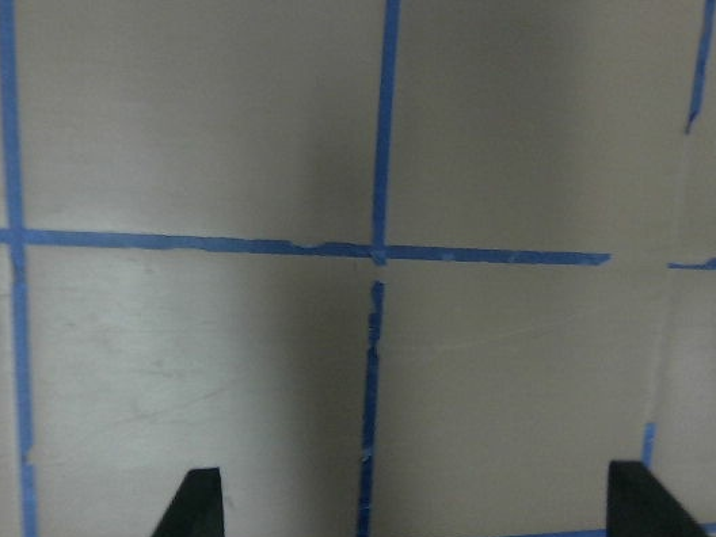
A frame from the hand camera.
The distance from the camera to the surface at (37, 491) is 17.9 inches.
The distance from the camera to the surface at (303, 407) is 18.6 inches.
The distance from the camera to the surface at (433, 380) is 19.1 inches.
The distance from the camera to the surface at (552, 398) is 19.9 inches.
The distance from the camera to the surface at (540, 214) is 18.6 inches.
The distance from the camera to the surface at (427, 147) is 17.6 inches.
